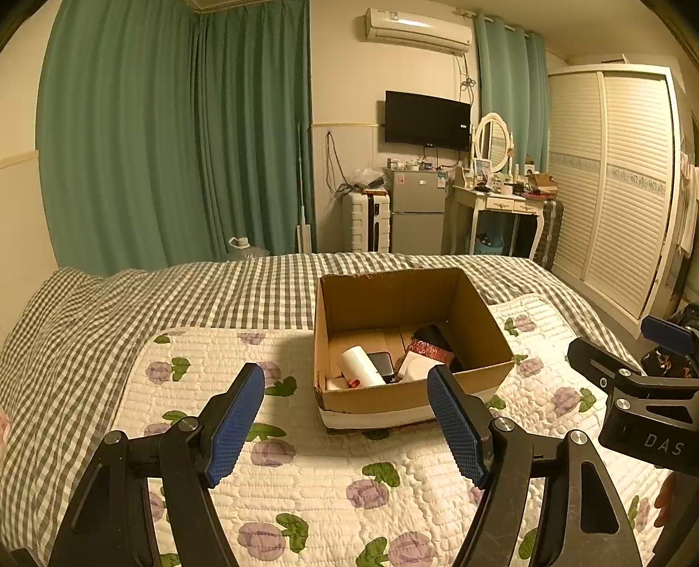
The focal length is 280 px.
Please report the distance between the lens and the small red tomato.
I can't tell, because I don't see any small red tomato.
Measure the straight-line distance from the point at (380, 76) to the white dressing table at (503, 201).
Straight-line distance, the point at (380, 76) to the white dressing table at (503, 201): 138.4 centimetres.
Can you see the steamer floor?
no
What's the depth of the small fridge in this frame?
The picture puts the small fridge at a depth of 194.5 centimetres.
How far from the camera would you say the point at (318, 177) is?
The point at (318, 177) appears at a camera distance of 213.7 centimetres.
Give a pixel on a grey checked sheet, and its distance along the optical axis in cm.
(217, 293), 51.0 centimetres
